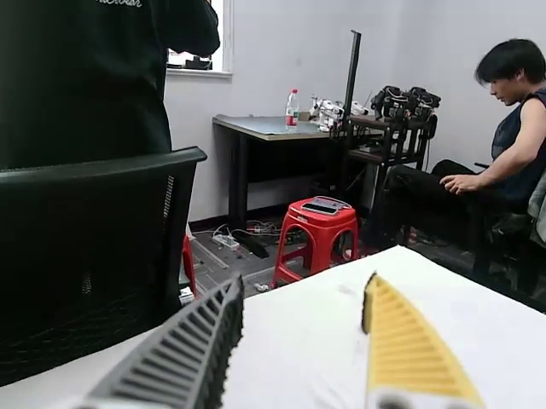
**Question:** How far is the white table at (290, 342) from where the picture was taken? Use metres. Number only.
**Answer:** 0.407

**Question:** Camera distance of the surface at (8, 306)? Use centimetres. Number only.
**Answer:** 46.5

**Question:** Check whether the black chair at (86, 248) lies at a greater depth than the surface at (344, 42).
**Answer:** nope

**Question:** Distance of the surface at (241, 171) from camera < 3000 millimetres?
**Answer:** yep

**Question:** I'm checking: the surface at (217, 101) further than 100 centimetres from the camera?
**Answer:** yep

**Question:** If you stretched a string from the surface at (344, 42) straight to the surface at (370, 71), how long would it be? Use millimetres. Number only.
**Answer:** 276

